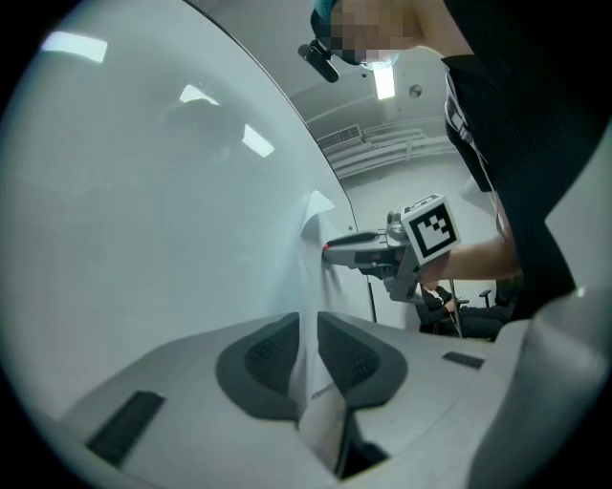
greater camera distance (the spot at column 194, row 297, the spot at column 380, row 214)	spot at column 380, row 214
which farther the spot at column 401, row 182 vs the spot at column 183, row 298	spot at column 401, row 182
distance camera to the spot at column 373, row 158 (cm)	265
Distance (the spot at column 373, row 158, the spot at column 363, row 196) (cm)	87
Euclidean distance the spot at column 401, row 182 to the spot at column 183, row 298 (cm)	365
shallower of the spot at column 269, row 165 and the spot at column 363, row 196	spot at column 269, row 165
